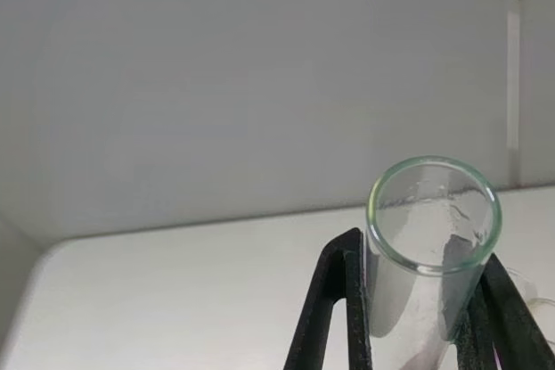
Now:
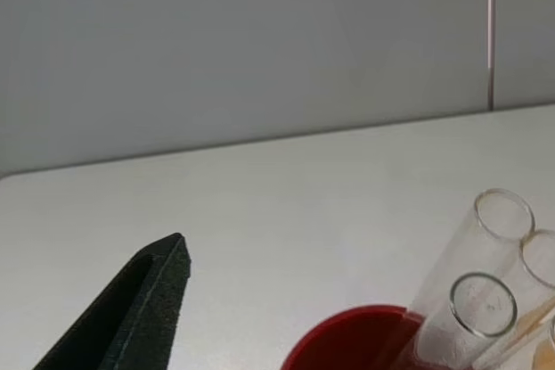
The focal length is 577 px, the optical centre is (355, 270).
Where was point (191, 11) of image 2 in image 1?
[247, 106]
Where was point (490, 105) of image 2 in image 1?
[516, 183]
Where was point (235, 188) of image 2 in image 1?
[278, 257]
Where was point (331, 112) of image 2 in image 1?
[367, 190]
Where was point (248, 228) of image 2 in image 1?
[290, 295]
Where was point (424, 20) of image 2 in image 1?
[454, 114]
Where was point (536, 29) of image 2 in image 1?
out of view
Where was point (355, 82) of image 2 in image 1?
[390, 164]
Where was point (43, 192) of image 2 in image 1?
[101, 257]
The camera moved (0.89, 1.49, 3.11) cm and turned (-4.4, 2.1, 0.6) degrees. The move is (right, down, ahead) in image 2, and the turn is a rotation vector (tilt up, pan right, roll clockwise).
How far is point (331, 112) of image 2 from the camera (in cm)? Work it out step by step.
Match in image 1: (367, 190)
Lens distortion: small
With the camera's turn undone = (367, 190) rotated by (4.4, -2.1, -0.6) degrees = (345, 144)
Disparity in y = 144 - 112 = 32 px
Pixels from centre = 144 - 270 = -126 px
Depth = (focal length * move down - pixels from centre * move ahead) / disparity = (577 * 1.49 - (-126) * 3.11) / 32 = (859.73 - (-391.86)) / 32 = 1251.59 / 32 = 39.1 cm
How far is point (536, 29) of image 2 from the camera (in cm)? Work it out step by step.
Match in image 1: out of view, so can't triangulate
Depth by eye ≈ 32.5 cm
